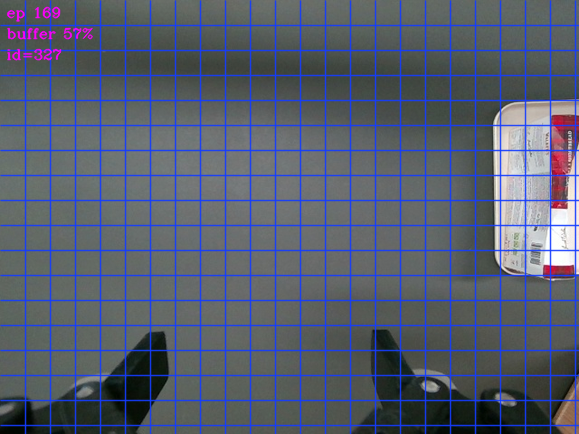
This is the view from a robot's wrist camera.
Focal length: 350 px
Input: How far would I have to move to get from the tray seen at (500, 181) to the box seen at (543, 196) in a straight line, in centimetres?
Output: 8.4 centimeters
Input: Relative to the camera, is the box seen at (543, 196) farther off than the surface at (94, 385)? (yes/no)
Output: Yes
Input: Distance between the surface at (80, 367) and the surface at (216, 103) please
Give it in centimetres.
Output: 50.0 centimeters
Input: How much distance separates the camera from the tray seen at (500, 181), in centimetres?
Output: 54.0 centimeters
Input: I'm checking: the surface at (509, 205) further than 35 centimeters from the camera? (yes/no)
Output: Yes
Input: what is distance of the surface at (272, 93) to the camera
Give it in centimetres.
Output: 55.6 centimeters
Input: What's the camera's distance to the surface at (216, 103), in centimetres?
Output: 56.2 centimeters
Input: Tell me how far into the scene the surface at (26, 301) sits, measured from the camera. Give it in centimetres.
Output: 59.4 centimeters
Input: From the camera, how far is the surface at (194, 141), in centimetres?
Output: 56.7 centimeters
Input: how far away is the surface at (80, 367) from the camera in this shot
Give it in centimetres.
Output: 59.3 centimeters
